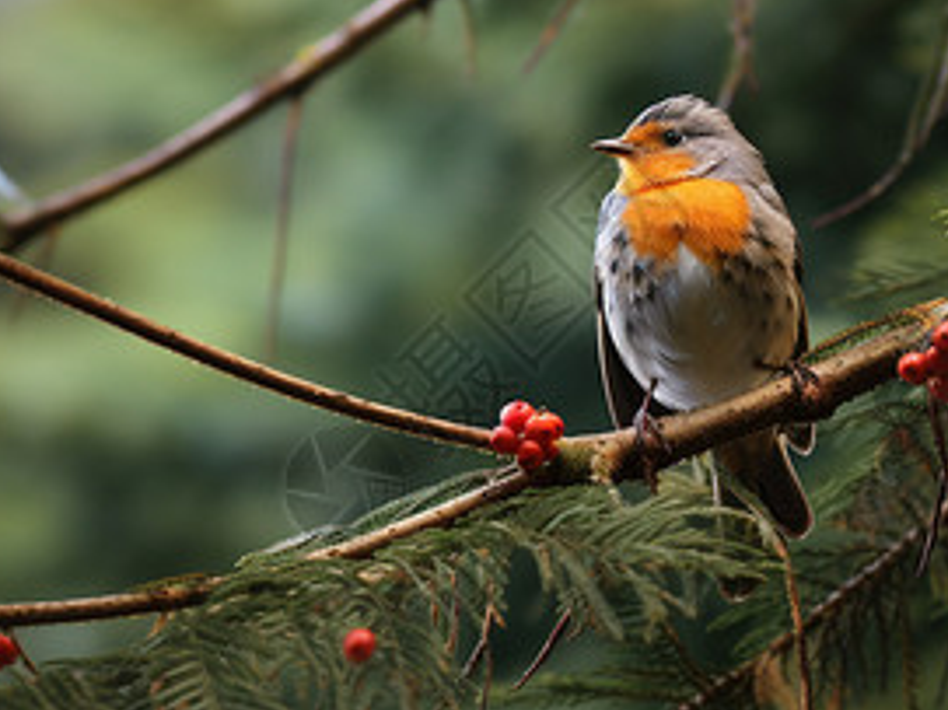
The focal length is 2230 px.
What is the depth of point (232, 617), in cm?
48.9
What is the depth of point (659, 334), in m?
0.68
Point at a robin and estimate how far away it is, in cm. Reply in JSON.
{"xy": [701, 292], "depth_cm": 66.9}
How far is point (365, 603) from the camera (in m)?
0.49
